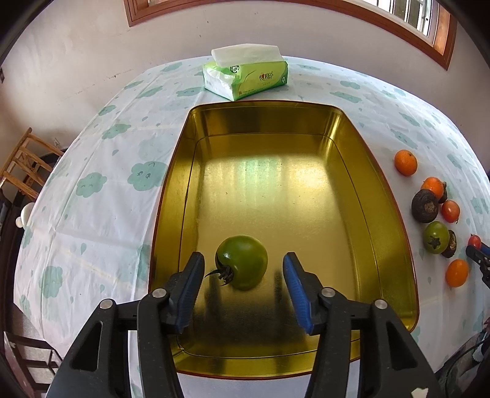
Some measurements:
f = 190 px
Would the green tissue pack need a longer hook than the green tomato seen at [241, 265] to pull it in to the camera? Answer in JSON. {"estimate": "yes"}
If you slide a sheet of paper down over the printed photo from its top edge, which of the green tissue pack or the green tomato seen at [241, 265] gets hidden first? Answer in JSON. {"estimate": "the green tissue pack"}
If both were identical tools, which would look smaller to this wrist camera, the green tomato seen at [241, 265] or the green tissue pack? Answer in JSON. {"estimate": "the green tissue pack"}
